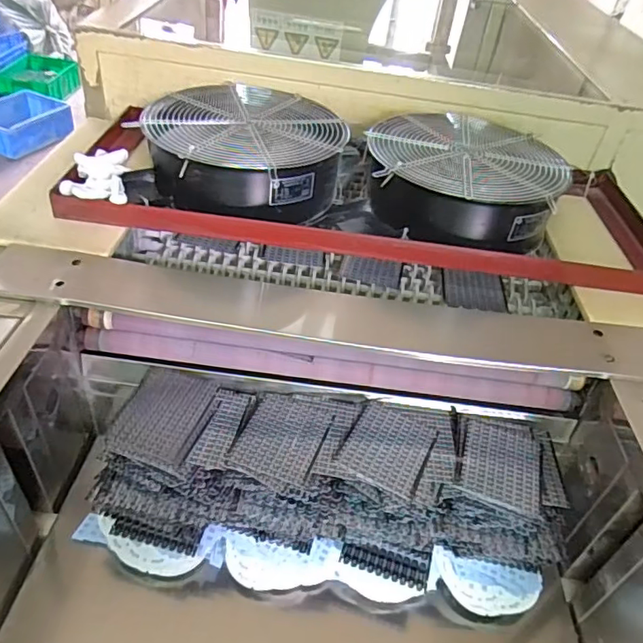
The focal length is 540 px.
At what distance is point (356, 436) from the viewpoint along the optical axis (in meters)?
0.690

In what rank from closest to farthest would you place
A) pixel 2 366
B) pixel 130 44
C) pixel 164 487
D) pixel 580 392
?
pixel 2 366, pixel 164 487, pixel 580 392, pixel 130 44

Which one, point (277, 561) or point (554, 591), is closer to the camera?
point (277, 561)

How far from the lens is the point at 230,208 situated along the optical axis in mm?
820

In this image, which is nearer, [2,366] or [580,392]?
[2,366]

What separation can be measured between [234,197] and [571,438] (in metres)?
0.602

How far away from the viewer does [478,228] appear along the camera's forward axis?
2.758ft

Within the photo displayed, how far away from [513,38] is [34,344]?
2.281 metres

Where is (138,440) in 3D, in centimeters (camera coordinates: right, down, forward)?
(-22.4, 14.5, 65.4)

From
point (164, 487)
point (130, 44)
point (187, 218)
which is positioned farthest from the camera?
point (130, 44)

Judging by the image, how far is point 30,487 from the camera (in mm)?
647

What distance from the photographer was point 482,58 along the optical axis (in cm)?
231.4

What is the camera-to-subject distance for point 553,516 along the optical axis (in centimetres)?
65.0

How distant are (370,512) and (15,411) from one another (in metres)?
0.421

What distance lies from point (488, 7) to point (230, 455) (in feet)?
7.697

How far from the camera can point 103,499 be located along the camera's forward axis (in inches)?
25.34

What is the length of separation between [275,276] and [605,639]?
0.638 m

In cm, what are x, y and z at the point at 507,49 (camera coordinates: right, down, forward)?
(77.8, -113.9, 224.0)

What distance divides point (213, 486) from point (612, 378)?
51.7cm

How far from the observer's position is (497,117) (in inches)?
39.36

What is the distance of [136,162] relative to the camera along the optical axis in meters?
0.933

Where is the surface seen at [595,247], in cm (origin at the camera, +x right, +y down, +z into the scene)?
(46.8, -12.7, 91.4)
